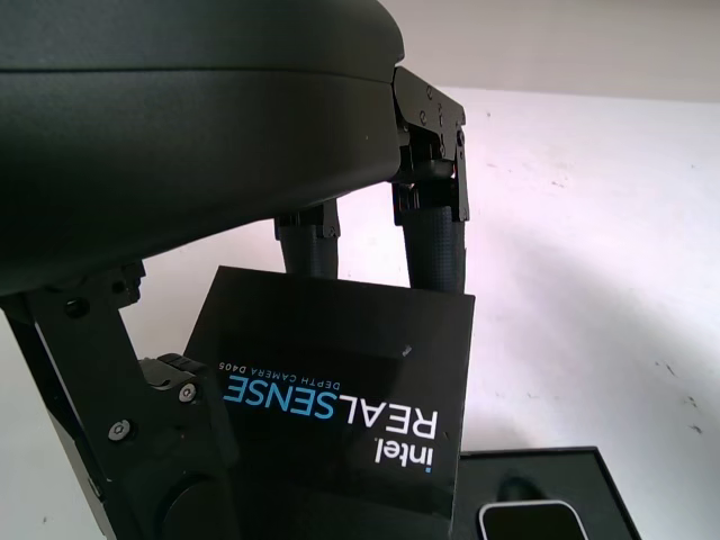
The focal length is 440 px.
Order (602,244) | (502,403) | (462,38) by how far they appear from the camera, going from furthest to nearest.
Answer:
(462,38), (602,244), (502,403)

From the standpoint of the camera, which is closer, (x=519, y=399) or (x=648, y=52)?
(x=519, y=399)

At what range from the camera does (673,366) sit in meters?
0.243

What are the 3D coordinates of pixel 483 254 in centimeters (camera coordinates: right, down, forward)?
(8.0, -0.7, 28.5)

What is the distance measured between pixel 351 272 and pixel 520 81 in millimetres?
284

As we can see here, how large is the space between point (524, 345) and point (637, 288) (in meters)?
0.094

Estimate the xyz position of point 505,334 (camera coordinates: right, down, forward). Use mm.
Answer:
(83, 40, 250)

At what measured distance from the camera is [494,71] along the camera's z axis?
1.337ft

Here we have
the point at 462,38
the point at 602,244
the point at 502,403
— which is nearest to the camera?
the point at 502,403

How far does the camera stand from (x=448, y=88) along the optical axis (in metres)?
0.407

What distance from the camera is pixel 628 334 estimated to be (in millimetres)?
254

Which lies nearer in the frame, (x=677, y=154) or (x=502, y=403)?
(x=502, y=403)

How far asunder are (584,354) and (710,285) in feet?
0.382

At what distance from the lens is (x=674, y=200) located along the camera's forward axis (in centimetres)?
33.5

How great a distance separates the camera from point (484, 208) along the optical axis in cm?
30.8

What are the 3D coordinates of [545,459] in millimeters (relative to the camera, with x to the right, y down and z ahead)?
(77, 81, 182)

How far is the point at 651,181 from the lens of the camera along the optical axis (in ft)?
1.139

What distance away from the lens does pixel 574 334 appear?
25.3 cm

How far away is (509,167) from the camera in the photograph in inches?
13.32

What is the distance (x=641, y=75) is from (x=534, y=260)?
26.9 cm

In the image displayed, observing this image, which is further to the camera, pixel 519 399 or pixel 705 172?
pixel 705 172

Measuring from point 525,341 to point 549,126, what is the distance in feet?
0.723

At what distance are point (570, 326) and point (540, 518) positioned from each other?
12.4 centimetres
